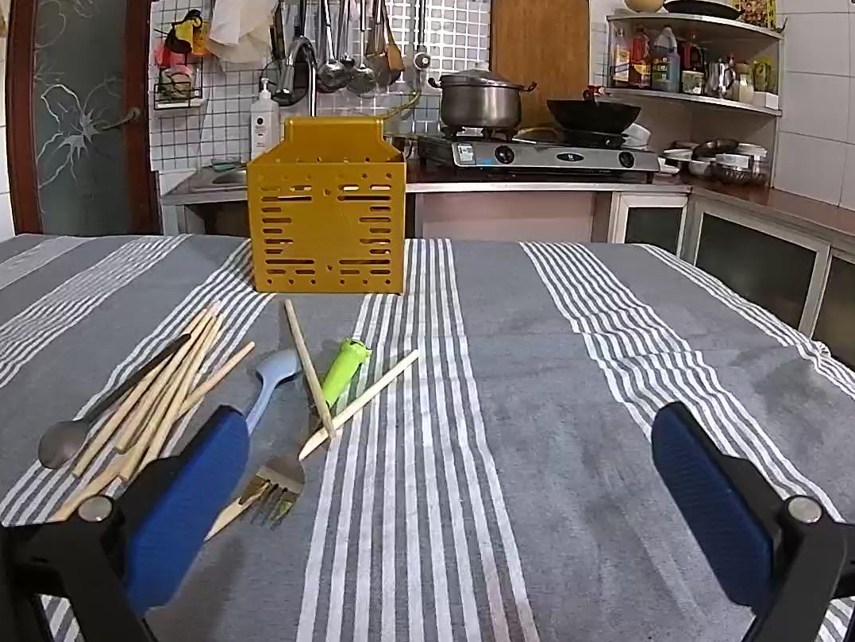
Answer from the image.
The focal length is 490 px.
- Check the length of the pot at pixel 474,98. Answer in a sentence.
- At its longest, the pot at pixel 474,98 measures roughly 23.1 centimeters.
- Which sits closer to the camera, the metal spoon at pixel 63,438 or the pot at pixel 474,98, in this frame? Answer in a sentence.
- In this photo, of the metal spoon at pixel 63,438 and the pot at pixel 474,98, the one closer to the camera is the metal spoon.
